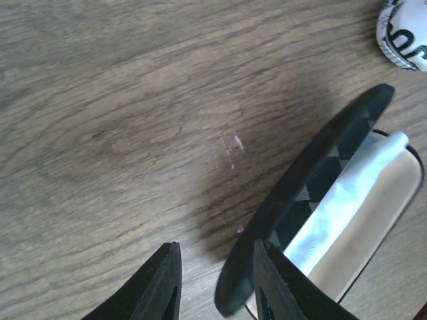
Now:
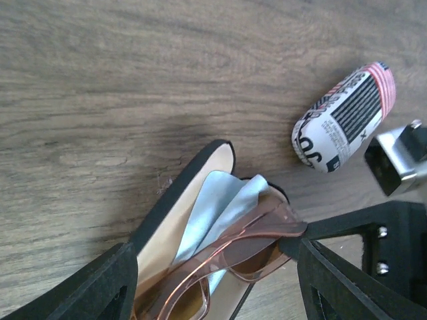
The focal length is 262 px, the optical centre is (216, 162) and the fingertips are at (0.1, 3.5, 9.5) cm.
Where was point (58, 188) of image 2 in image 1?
[122, 179]
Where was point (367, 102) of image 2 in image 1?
out of view
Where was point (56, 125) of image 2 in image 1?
[96, 112]
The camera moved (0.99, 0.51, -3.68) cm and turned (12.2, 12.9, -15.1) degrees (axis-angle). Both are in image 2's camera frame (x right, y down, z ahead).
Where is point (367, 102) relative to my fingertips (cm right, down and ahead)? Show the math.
Same point in image 1: out of view, so can't triangulate
Depth by eye ≈ 27.0 cm
Right of the camera ≈ 15.8 cm
Down from the camera ≈ -6.3 cm
From the fingertips = (right, down, depth) − fingertips = (15.8, -6.3, 27.0) − (0.1, 3.5, 9.5) = (15.7, -9.8, 17.5) cm
Would closing now pinch that exact spot? no
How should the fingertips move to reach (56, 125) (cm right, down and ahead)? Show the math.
Same point in image 1: (96, 112)
Lens distortion: small
With the camera's turn undone = (96, 112) rotated by (-12.2, -12.9, 15.1) degrees = (34, 124)
Shift in x = 34 − 56 = -22 px
Pixels from centre = 34 − 216 = -182 px
Depth = (focal length × move right − pixels from centre × move ahead) / shift = (262 × 0.99 − (-182) × (-3.68)) / (-22) = (259.38 − 669.76) / (-22) = -410.38 / (-22) = 18.7 cm
Right of the camera = (x − centre x) × depth / focal length = (56 − 216) × 18.7 / 262 = -11.4 cm
Down from the camera = (y − centre y) × depth / focal length = (125 − 162) × 18.7 / 262 = -2.6 cm
From the fingertips = (right, down, depth) − fingertips = (-11.4, -2.6, 18.7) − (0.1, 3.5, 9.5) = (-11.5, -6.1, 9.2) cm
Would closing now pinch that exact spot? no
